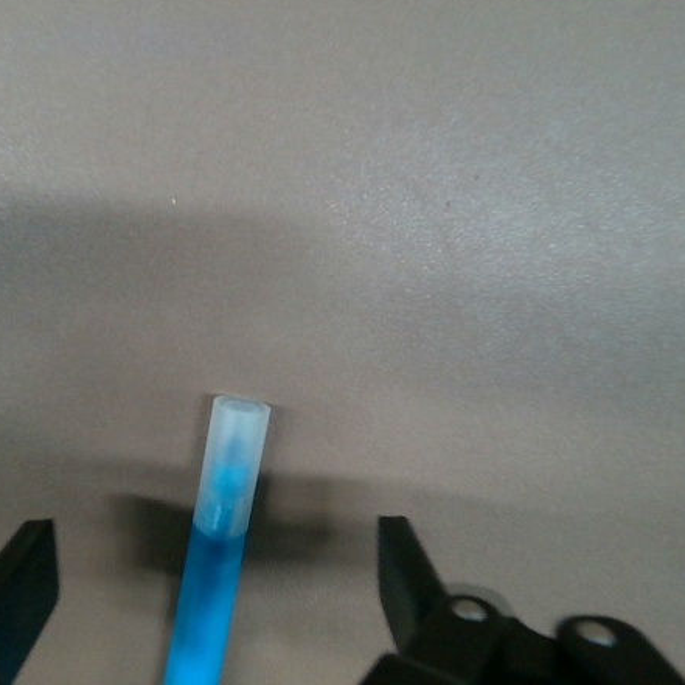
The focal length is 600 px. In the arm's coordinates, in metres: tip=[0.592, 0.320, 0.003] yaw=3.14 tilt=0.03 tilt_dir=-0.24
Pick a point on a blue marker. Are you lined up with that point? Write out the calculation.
Blue marker: at (219, 547)
Going straight down, the gripper lands at: (217, 533)
Error right in the picture ~ 0.001 m
Error up in the picture ~ -0.001 m
Picture right, in the arm's axes = (cos(yaw), sin(yaw)) = (cos(3.14), sin(3.14)) = (-1.000, 0.002)
Picture up, in the arm's axes = (-sin(yaw), cos(yaw)) = (-0.002, -1.000)
Move = error right * picture right + error up * picture up = 0.001 * (-1.000, 0.002) + (-0.001) * (-0.002, -1.000) = (-0.001, 0.001) m
Goal = tip + move = (0.592, 0.320) + (-0.001, 0.001) = (0.591, 0.321) m
Distance to move = sqrt((-0.001)**2 + 0.001**2) = 0.001 m
Lined up (within 0.02 m)? 0.001 < 0.02, so yes
